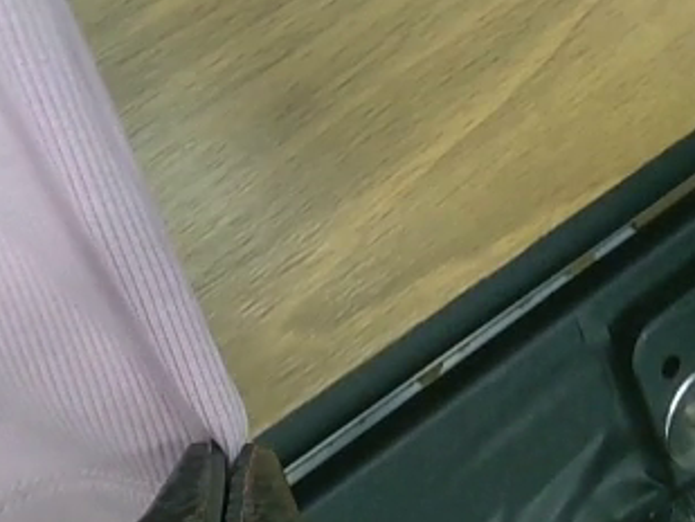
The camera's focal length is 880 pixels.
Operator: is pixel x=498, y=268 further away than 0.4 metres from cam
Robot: no
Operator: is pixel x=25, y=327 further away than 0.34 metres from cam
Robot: no
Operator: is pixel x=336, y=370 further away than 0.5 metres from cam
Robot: no
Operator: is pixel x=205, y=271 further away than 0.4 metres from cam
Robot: no
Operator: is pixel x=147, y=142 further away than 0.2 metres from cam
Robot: no
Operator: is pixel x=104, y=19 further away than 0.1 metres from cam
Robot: yes
